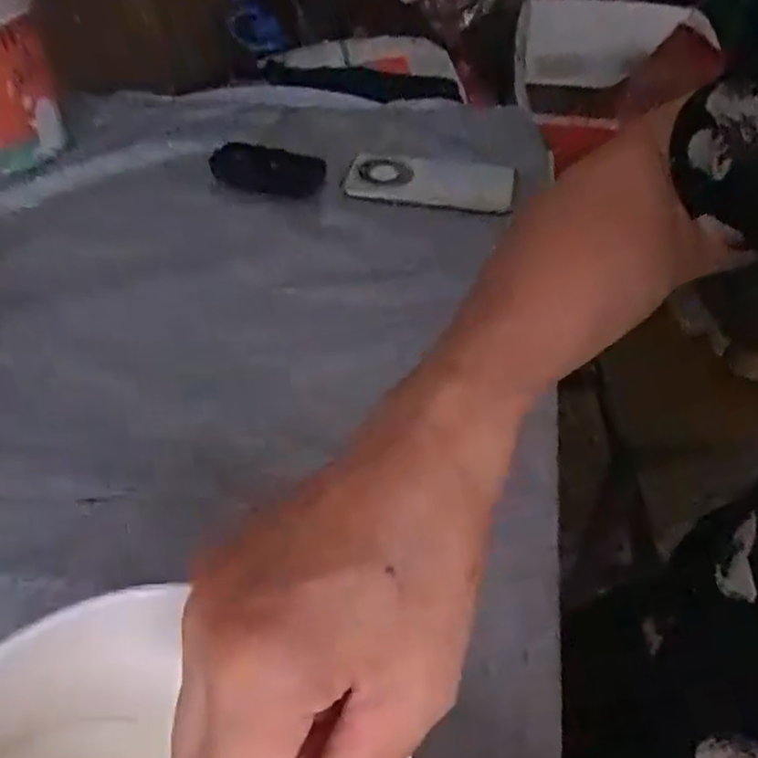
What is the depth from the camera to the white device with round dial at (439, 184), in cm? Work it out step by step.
Edge pixels: (346, 173), (514, 191)
Real size across the line of sight ≈ 16.6 cm
Size in pixels = √((514 − 346)² + (191 − 173)²) = 169 px
Focal length ≈ 730 px
Depth = focal length × real size ÷ size in pixels = 730 × 16.6 ÷ 169 = 71.7 cm
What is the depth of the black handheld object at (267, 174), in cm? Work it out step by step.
Edge pixels: (208, 160), (324, 180)
Real size across the line of sight ≈ 11.3 cm
Size in pixels = √((324 − 208)² + (180 − 160)²) = 118 px
Depth = focal length × real size ÷ size in pixels = 730 × 11.3 ÷ 118 = 69.9 cm
